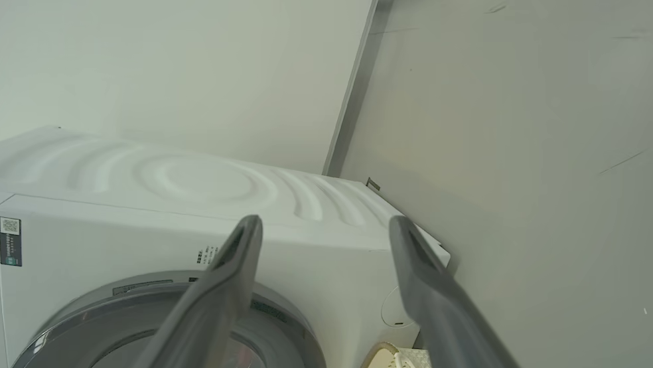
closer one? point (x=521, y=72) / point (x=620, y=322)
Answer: point (x=620, y=322)
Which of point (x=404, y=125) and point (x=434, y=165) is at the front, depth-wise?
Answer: point (x=434, y=165)
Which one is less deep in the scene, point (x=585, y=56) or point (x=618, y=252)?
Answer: point (x=618, y=252)
